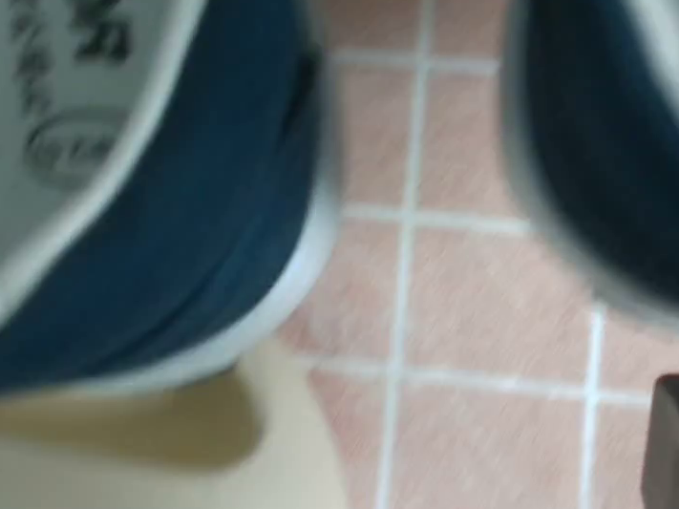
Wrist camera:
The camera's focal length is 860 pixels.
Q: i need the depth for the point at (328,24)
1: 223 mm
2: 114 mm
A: 1
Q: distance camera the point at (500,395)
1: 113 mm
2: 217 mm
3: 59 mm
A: 2
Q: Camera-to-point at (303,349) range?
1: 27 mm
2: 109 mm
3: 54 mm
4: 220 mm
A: 4
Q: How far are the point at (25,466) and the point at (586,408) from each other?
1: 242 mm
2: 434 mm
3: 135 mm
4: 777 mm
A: 3
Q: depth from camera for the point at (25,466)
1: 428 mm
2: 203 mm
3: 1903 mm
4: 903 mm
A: 2
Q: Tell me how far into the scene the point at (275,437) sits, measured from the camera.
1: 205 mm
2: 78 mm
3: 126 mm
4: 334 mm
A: 1
